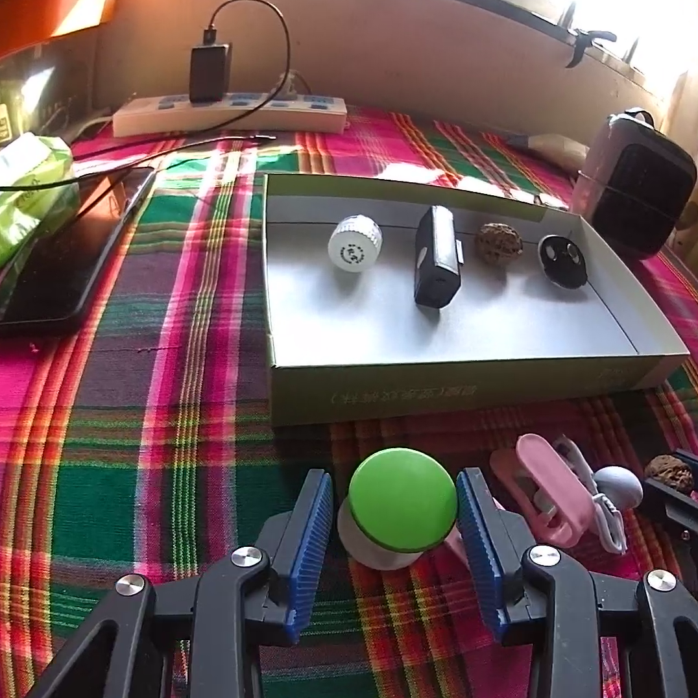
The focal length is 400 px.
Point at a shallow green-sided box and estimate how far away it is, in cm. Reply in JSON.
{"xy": [459, 385], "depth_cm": 15.3}
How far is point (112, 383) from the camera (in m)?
0.140
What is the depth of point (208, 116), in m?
0.306
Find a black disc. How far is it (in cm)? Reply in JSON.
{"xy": [564, 260], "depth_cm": 25.6}
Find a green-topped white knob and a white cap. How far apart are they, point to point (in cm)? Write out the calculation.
Green-topped white knob: pixel (402, 500), depth ≈ 11.2 cm
White cap: pixel (355, 242), depth ≈ 19.8 cm
Gap across the image ≈ 10.7 cm
Depth gap = 19.8 − 11.2 = 8.6 cm
Distance = √(gap across the image² + depth gap²) = √(10.7² + 8.6²) = 13.7 cm
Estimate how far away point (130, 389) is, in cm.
14.1
